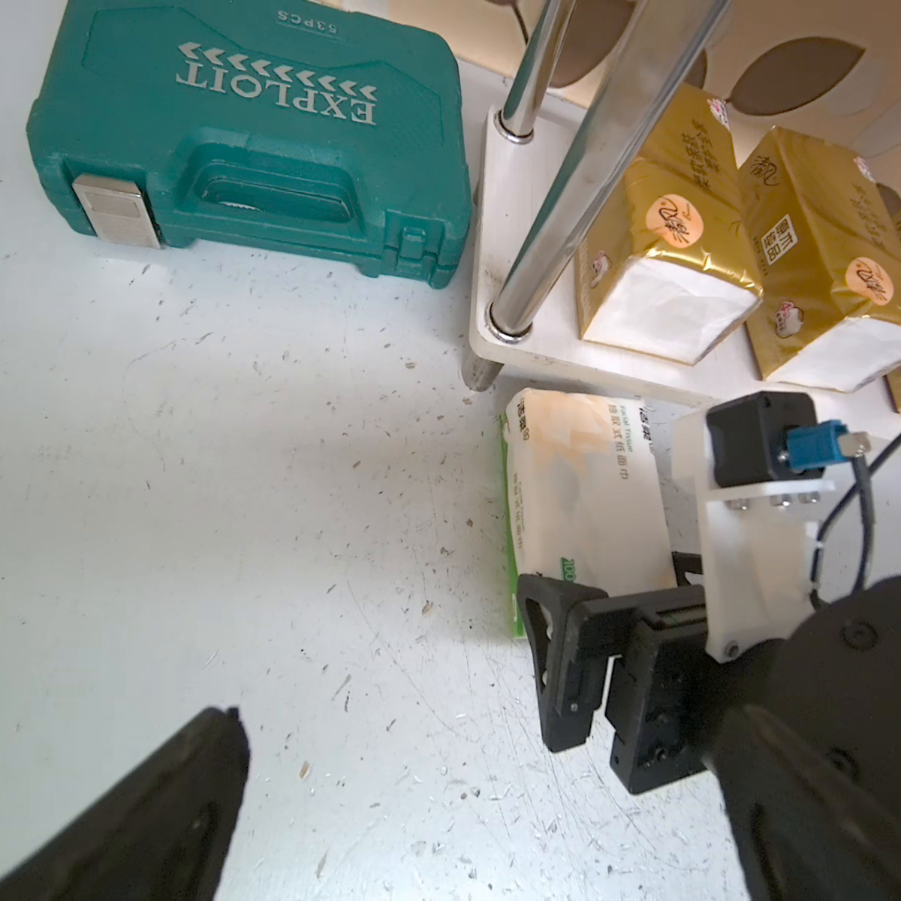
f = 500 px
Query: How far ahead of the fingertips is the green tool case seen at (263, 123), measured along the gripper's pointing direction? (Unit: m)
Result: I'd say 0.294 m.
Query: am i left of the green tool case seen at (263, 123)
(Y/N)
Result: N
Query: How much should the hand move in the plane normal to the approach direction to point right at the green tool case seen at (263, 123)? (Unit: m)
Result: It's 0.134 m left and 0.116 m up in the gripper's frame.
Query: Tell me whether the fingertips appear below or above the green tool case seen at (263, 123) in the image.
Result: The fingertips appear below the green tool case seen at (263, 123) in the image.
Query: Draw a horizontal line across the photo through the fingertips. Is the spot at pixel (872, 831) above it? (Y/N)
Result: N.
